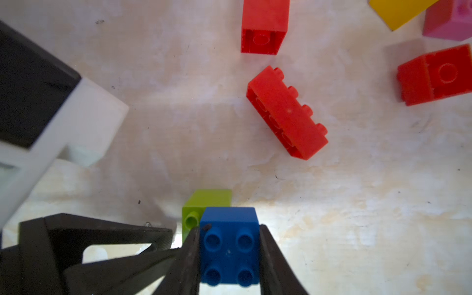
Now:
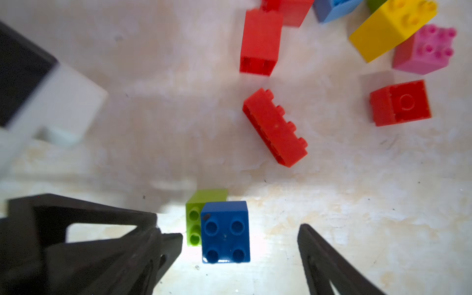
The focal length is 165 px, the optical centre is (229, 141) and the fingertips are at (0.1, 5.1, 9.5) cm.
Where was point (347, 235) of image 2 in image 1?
[375, 234]
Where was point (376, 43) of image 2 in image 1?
[403, 6]
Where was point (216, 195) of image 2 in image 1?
[218, 197]
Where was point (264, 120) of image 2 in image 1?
[273, 105]
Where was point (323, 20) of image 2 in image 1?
out of view
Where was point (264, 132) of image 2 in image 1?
[274, 119]
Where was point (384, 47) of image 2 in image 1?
[414, 10]
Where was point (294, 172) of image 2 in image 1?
[310, 165]
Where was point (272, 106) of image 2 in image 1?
[284, 87]
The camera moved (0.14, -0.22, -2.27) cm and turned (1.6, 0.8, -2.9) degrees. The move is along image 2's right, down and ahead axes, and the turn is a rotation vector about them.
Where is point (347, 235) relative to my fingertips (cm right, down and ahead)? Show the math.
Match in image 1: (375, 234)
Lens distortion: small
With the camera's turn undone = (375, 234) rotated by (-1.6, -0.8, 2.9) degrees = (368, 246)
Parallax in x = 368 - 347 = 21 px
Pixels from centre = 368 - 229 = 139 px
Depth = (focal length · move right - pixels from centre · move ahead) / parallax = (165 · 0.14 - 139 · (-2.27)) / 21 = (23.1 - (-315.53)) / 21 = 338.63 / 21 = 16.1 cm
Right of the camera ≈ 11.5 cm
Down from the camera ≈ 8.5 cm
From the fingertips = (right, down, depth) - fingertips = (11.5, 8.5, 16.1) - (0.1, 5.1, 9.5) = (11.4, 3.4, 6.6) cm
Is that point where the fingertips would close? no
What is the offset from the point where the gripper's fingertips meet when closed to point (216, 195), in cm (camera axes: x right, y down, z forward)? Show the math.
Match in image 1: (218, 197)
Lens distortion: small
With the camera's turn undone = (218, 197) rotated by (-1.6, -0.8, 2.9) degrees = (213, 202)
Parallax in y = 202 - 195 = 7 px, too small to triangulate
Depth ≈ 14.9 cm
Right of the camera ≈ -1.2 cm
Down from the camera ≈ 4.5 cm
From the fingertips = (right, down, depth) - fingertips = (-1.2, 4.5, 14.9) - (0.1, 5.1, 9.5) = (-1.3, -0.6, 5.4) cm
Is that point where the fingertips would close? no
